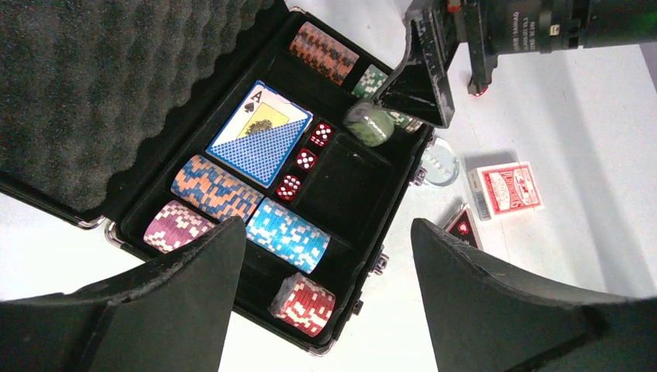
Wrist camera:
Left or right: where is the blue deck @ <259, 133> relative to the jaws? Left
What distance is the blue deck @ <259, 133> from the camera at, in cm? 31.6 cm
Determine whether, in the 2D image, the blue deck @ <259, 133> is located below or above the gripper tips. Above
